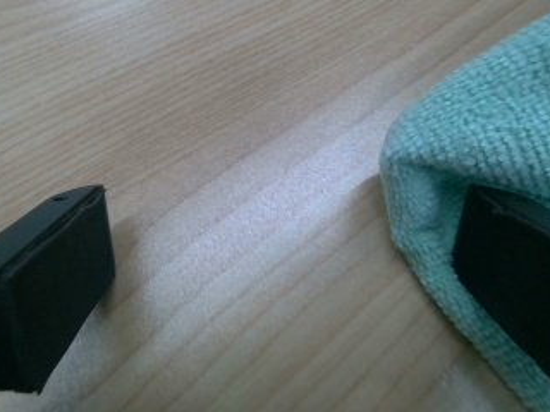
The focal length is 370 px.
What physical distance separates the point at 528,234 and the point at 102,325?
9.5 cm

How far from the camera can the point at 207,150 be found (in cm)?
11.0

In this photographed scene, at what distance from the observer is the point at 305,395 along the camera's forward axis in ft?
0.292

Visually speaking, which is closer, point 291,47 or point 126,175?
point 126,175

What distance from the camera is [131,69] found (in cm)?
11.9

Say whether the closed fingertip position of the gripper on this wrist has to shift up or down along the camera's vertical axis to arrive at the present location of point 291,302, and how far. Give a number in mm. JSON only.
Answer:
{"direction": "down", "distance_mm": 23}

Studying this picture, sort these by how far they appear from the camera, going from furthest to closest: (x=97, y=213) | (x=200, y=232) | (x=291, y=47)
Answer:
(x=291, y=47) → (x=200, y=232) → (x=97, y=213)

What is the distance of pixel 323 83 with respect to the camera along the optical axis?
0.122 metres

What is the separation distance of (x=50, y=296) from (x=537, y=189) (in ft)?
0.319

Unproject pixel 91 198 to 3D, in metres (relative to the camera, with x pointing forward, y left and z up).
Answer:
(0.080, 0.040, 0.002)

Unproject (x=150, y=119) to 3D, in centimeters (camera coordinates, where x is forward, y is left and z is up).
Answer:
(11.3, 3.8, 2.7)

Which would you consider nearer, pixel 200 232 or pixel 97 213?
pixel 97 213

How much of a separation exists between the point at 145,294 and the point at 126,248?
0.014 metres

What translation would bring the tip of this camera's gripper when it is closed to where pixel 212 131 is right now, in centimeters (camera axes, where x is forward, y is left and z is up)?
(0.1, 2.4, 2.5)

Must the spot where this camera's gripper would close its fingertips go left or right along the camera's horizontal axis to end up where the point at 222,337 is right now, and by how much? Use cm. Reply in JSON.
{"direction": "left", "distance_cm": 1.8}

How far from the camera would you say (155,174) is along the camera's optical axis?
106 millimetres

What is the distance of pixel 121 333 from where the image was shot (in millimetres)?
91

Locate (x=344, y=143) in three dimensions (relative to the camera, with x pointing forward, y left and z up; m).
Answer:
(0.114, -0.021, 0.019)

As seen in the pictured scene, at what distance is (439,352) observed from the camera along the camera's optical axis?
0.095m

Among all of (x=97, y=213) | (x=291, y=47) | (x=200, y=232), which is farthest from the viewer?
(x=291, y=47)

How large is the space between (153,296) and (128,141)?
4.7cm

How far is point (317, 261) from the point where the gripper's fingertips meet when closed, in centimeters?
1.8

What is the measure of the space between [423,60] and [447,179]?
5.9cm

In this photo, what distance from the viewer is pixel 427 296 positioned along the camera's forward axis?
0.098 m

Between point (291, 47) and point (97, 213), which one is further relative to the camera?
point (291, 47)

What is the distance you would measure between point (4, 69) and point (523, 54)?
14.4cm

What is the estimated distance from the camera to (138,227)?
10.1cm
